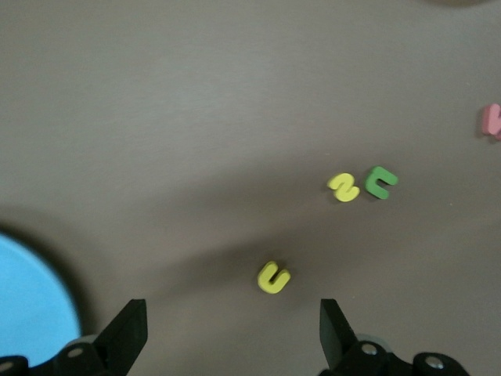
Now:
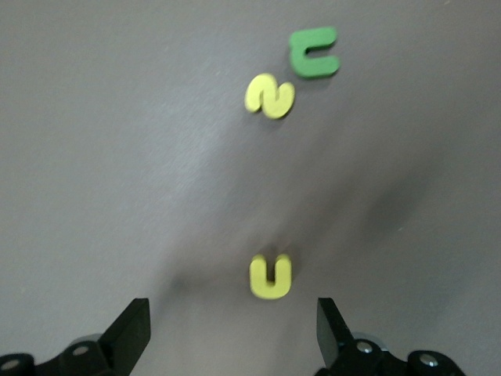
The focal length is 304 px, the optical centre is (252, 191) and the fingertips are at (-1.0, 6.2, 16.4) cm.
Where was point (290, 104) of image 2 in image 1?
[352, 199]
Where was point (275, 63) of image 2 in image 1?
[358, 174]
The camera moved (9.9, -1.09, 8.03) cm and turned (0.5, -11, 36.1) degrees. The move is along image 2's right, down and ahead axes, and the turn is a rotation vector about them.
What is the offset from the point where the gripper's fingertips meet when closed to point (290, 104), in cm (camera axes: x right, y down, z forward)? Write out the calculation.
Same point in image 1: (352, 199)
Lens distortion: small
Corrected for the turn = (352, 199) rotated by (-0.5, 11, -36.1) degrees = (402, 118)
Shift in x = 402 - 290 = 112 px
Pixels from centre = 402 - 252 = 150 px
Depth = (focal length * move right - pixels from centre * move ahead) / shift = (304 * 9.9 - 150 * 8.03) / 112 = (3009.6 - 1204.5) / 112 = 1805.1 / 112 = 16.1 cm
Right of the camera = (x - centre x) * depth / focal length = (290 - 252) * 16.1 / 304 = 2.0 cm
Down from the camera = (y - centre y) * depth / focal length = (104 - 191) * 16.1 / 304 = -4.6 cm
Offset = (right, down, depth) - fingertips = (2.0, -4.6, 16.1) - (-1.0, 6.2, 16.4) = (3.0, -10.8, -0.3) cm
Between the fingers? no
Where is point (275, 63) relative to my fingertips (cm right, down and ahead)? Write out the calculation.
Same point in image 1: (358, 174)
Lens distortion: small
Corrected for the turn = (358, 174) rotated by (-0.5, 11, -36.1) degrees = (391, 92)
Shift in x = 391 - 275 = 116 px
Pixels from centre = 391 - 252 = 139 px
Depth = (focal length * move right - pixels from centre * move ahead) / shift = (304 * 9.9 - 139 * 8.03) / 116 = (3009.6 - 1116.17) / 116 = 1893.43 / 116 = 16.3 cm
Right of the camera = (x - centre x) * depth / focal length = (275 - 252) * 16.3 / 304 = 1.2 cm
Down from the camera = (y - centre y) * depth / focal length = (63 - 191) * 16.3 / 304 = -6.9 cm
Offset = (right, down, depth) - fingertips = (1.2, -6.9, 16.3) - (-1.0, 6.2, 16.4) = (2.2, -13.1, -0.1) cm
Between the fingers? no
